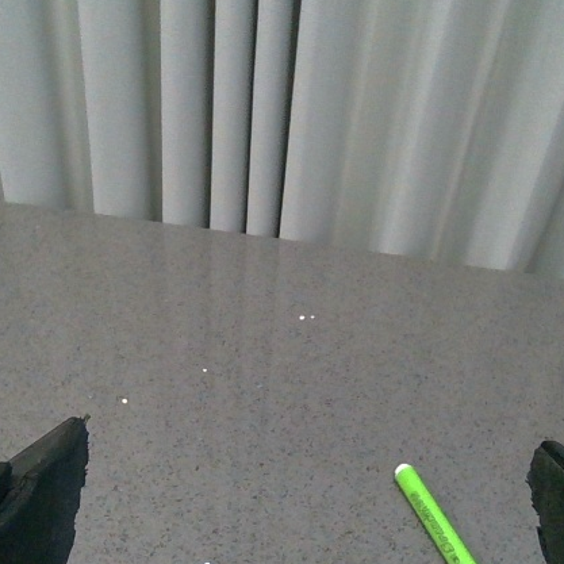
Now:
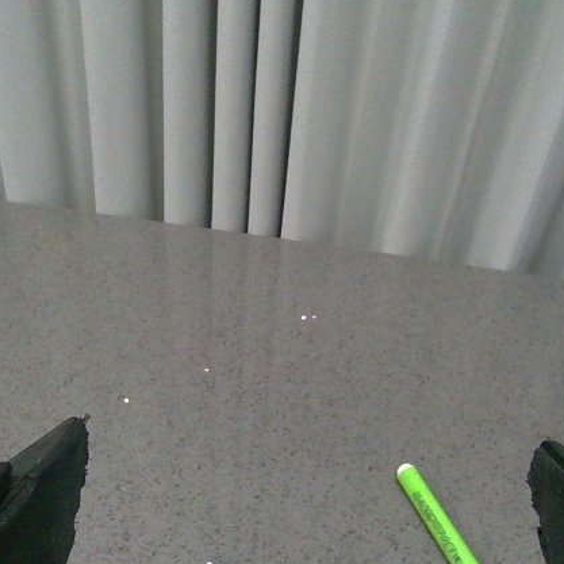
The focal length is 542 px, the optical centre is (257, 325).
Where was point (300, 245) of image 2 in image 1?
[299, 245]
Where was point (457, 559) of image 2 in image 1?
[455, 559]
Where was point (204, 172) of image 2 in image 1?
[203, 172]
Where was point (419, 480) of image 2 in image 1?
[417, 480]
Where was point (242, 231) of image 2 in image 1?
[241, 232]
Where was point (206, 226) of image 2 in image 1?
[204, 226]
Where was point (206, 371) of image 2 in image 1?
[204, 371]
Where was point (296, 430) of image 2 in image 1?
[294, 431]
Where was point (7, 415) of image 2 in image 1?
[5, 416]
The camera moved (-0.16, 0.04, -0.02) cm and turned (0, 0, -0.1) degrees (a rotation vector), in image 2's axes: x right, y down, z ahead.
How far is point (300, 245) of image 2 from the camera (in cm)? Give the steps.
In image 1: (299, 245)
Lens distortion: small
With the camera's turn undone = (299, 245) rotated by (0, 0, 0.1) degrees = (299, 245)
Shift in x = 299 - 300 = -1 px, too small to triangulate
Depth: about 71.3 cm
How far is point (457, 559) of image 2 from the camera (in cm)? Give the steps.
In image 1: (455, 559)
Lens distortion: small
With the camera's turn undone = (455, 559) rotated by (0, 0, 0.1) degrees = (455, 559)
Shift in x = 455 - 457 = -2 px, too small to triangulate
Depth: about 32.5 cm
